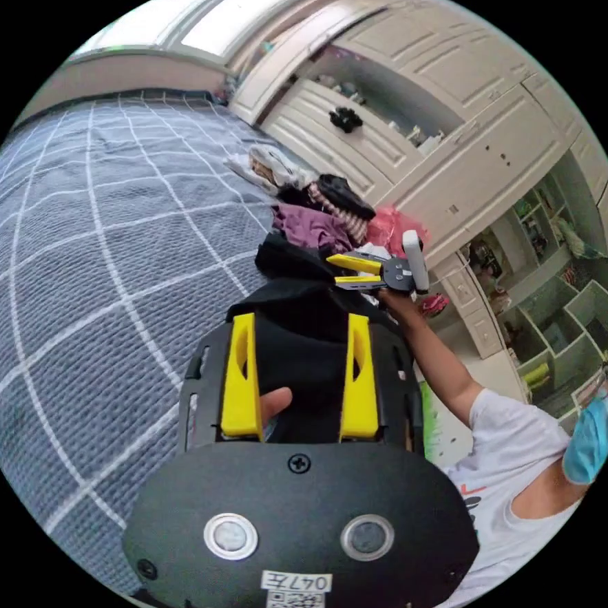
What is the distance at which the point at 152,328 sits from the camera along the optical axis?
0.210m

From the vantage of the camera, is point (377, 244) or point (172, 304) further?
point (377, 244)

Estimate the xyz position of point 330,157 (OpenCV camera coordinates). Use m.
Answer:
(0.159, -0.867, 0.958)

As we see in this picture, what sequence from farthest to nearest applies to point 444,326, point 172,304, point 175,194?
point 444,326 > point 175,194 > point 172,304

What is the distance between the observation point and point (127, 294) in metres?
0.206

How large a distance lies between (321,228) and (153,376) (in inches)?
21.97

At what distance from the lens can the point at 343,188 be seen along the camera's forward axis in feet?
2.389

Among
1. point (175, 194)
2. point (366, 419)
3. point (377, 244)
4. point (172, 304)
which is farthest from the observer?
point (377, 244)

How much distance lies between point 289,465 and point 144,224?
0.426 metres

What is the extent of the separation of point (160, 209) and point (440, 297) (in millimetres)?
1343

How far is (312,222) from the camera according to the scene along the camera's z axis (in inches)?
21.92

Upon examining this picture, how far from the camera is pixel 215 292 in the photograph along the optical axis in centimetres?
30.9

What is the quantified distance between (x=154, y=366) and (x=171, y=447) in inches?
3.90

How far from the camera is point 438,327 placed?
62.16 inches

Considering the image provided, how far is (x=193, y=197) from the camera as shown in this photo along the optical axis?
39.1 centimetres

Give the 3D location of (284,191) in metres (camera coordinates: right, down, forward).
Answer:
(-0.074, -0.426, 0.668)

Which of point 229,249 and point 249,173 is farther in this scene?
point 249,173

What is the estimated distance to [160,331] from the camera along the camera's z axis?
21.6 centimetres

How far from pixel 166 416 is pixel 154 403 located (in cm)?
2.2

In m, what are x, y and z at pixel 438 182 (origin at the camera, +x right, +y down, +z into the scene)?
(0.700, -0.643, 0.753)

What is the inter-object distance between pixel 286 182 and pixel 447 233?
0.879 metres

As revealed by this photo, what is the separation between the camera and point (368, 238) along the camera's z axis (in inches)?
33.23
